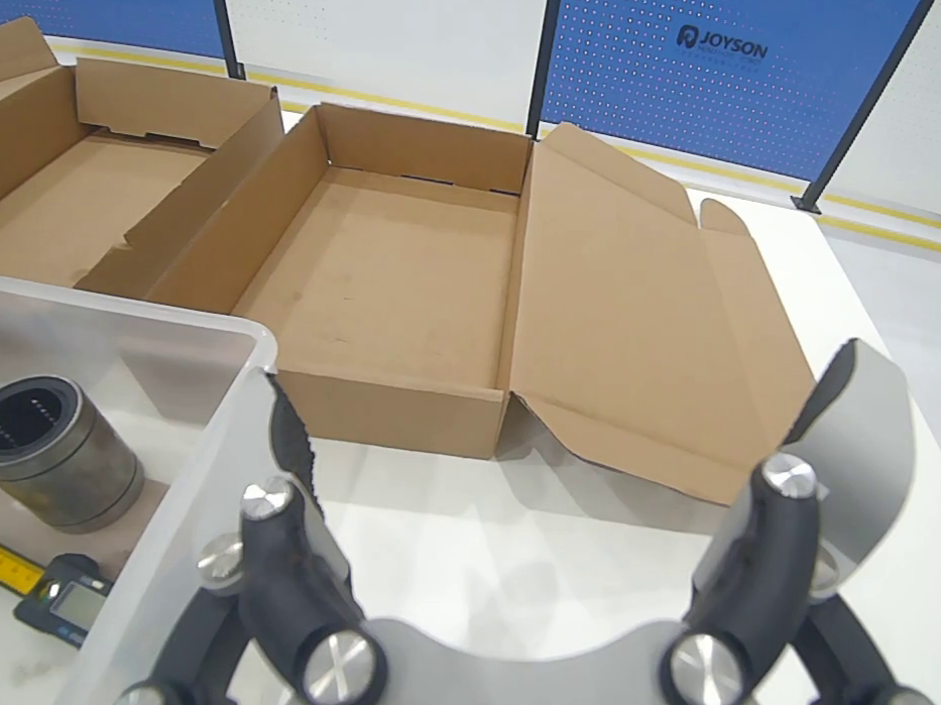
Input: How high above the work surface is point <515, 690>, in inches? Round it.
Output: 8 in
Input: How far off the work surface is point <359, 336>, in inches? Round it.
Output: 0 in
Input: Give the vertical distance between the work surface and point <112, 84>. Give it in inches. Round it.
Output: 2 in
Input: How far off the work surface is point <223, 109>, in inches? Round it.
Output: 2 in
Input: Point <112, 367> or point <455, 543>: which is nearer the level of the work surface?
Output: Point <455, 543>
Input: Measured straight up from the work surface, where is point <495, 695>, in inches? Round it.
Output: 8 in
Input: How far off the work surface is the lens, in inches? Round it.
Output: 11 in
